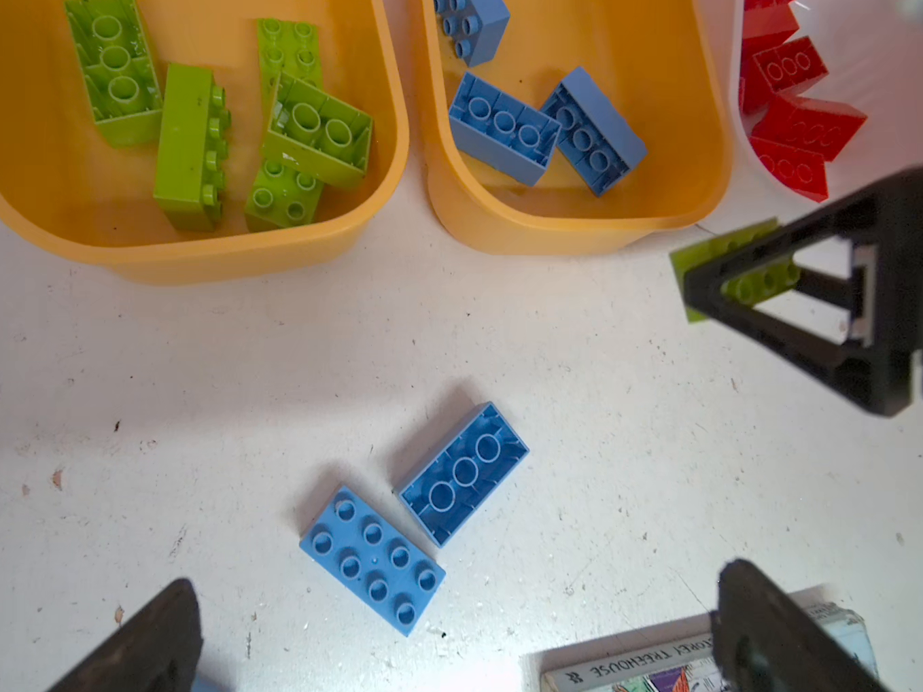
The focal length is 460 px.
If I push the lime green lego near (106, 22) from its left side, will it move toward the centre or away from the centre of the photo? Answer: toward the centre
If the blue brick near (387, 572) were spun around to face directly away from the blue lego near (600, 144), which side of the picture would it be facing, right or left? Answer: left
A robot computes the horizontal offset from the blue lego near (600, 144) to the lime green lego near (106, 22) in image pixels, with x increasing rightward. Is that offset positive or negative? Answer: negative
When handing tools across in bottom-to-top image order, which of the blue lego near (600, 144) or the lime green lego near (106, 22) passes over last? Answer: the lime green lego
